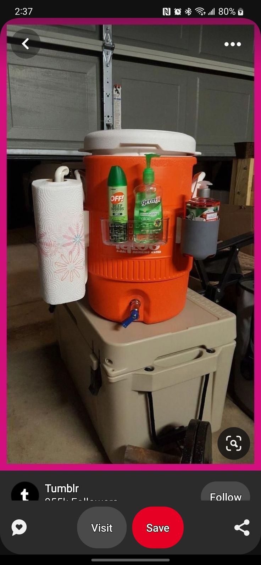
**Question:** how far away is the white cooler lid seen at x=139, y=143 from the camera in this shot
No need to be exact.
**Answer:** about 35 inches

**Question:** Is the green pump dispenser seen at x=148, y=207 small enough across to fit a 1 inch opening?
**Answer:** no

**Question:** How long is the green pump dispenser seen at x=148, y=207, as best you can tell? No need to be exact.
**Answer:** about 8 inches

